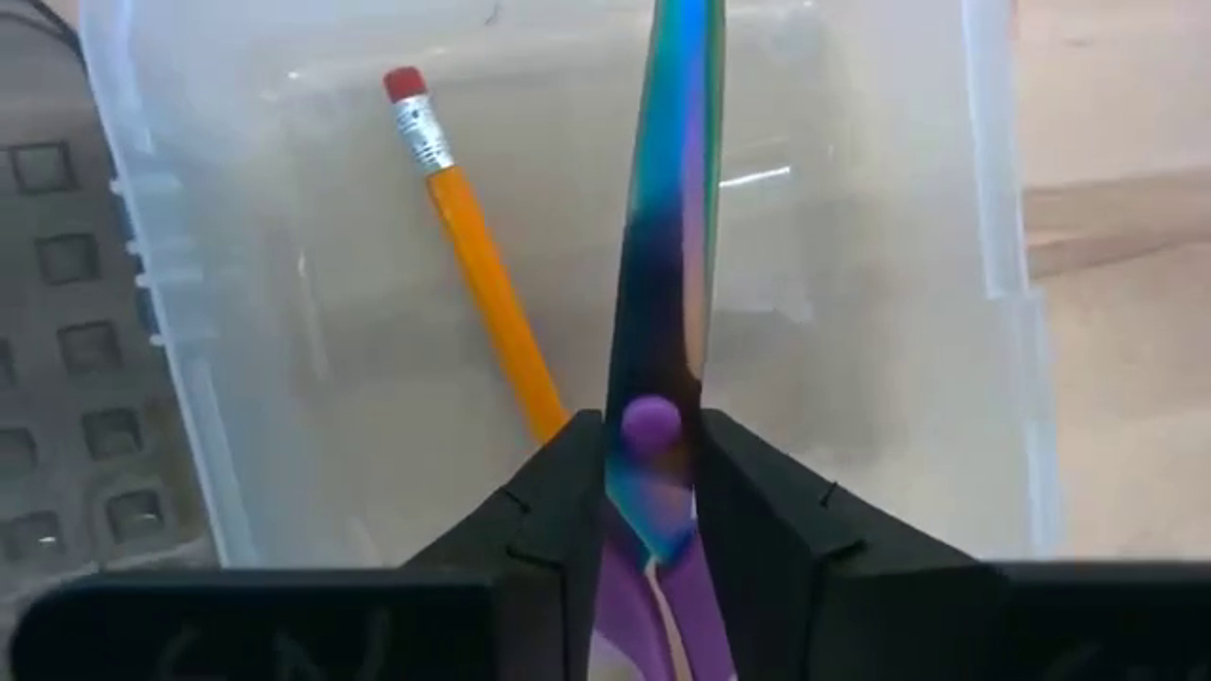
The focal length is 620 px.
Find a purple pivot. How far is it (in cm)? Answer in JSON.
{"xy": [649, 420], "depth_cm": 10.4}
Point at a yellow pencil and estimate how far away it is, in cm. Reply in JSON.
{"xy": [473, 265], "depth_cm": 12.2}
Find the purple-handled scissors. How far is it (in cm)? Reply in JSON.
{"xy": [666, 226], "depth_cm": 9.9}
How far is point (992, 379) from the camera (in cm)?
14.1
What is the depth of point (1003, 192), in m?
0.136
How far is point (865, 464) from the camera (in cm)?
14.0
